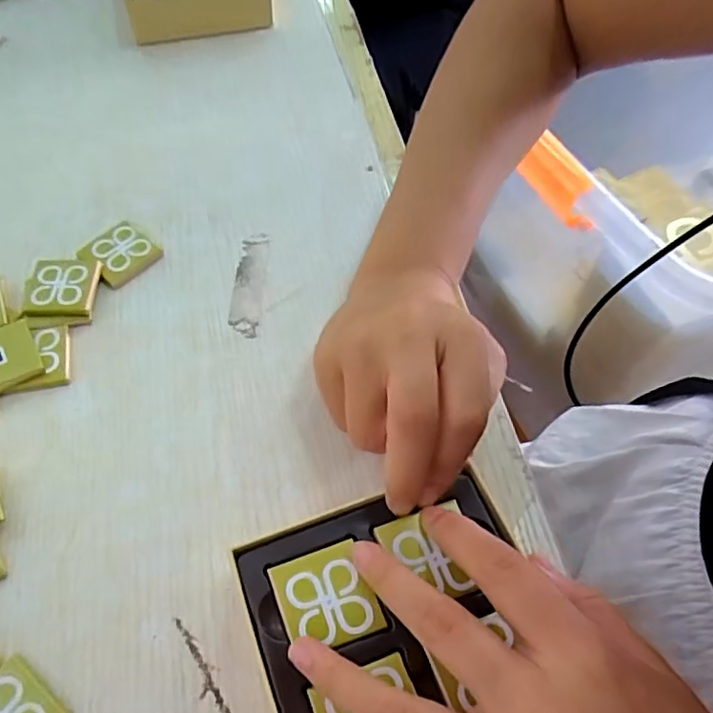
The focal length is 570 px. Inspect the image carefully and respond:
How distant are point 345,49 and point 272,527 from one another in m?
0.362

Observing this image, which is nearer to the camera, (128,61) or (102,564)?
(102,564)

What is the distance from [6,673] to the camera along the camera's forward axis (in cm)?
20.7

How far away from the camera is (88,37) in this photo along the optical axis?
44.7 centimetres

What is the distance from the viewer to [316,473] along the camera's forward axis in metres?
0.268

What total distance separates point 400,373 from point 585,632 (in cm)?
10.5

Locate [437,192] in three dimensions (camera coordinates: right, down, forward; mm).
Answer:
(41, -83, 313)

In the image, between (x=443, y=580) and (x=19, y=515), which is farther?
(x=19, y=515)

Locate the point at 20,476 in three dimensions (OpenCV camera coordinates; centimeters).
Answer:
(-15.9, 5.6, 25.7)

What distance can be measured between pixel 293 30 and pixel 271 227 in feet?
0.622

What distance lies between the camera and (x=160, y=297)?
32.1 cm

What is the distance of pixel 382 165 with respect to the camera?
1.265 ft

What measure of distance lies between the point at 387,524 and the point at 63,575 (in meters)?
0.143

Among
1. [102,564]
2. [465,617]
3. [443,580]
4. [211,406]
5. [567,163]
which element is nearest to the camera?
[465,617]

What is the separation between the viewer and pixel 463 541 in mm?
199

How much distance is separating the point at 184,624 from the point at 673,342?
512 mm

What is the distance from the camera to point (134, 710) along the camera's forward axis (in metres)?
0.208

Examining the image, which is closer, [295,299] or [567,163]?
[295,299]

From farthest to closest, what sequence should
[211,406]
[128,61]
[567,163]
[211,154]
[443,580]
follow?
1. [567,163]
2. [128,61]
3. [211,154]
4. [211,406]
5. [443,580]

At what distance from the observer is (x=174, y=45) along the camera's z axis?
1.485 ft

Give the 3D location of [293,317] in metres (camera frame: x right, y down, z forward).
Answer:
(-0.035, -0.020, 0.317)

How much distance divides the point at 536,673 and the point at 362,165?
0.314 m

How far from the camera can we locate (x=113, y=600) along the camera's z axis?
23.0cm
